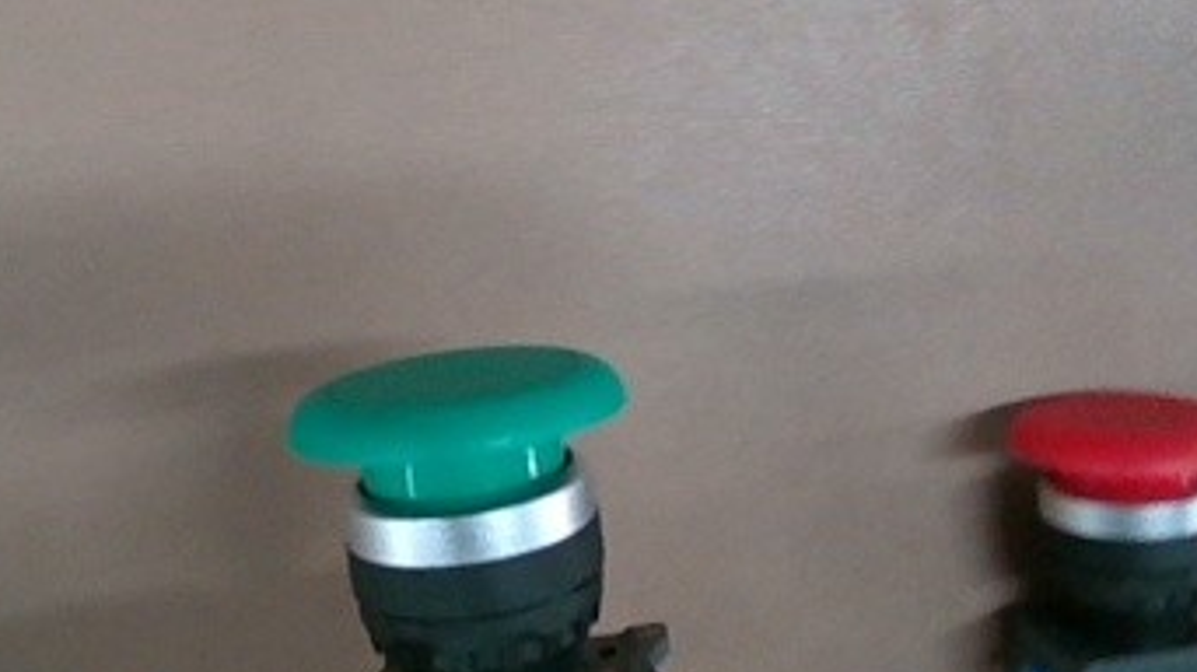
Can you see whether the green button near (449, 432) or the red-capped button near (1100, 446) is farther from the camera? The red-capped button.
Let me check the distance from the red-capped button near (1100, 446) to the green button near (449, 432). 5.0 inches.
